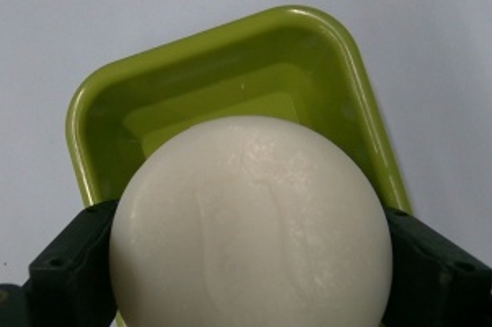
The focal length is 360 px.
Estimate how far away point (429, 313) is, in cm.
6.9
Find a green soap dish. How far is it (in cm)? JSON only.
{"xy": [272, 66], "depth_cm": 12.0}
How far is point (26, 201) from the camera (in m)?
0.15
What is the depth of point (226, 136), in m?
0.08
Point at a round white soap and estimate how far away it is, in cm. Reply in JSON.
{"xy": [250, 242], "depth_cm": 7.2}
